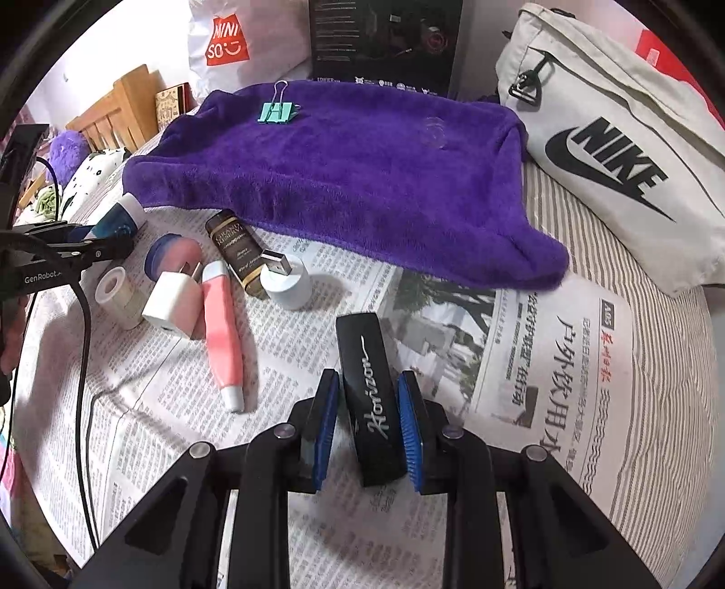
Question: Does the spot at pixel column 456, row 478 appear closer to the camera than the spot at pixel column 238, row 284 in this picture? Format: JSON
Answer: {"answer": true}

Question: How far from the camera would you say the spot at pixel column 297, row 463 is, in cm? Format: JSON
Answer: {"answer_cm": 7.0}

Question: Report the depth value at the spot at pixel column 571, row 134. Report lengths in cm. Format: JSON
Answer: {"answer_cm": 16.6}

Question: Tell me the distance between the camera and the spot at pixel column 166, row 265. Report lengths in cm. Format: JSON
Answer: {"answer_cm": 13.9}

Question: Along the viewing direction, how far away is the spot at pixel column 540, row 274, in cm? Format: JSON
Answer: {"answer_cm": 13.1}

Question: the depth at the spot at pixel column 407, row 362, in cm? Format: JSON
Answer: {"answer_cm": 13.1}

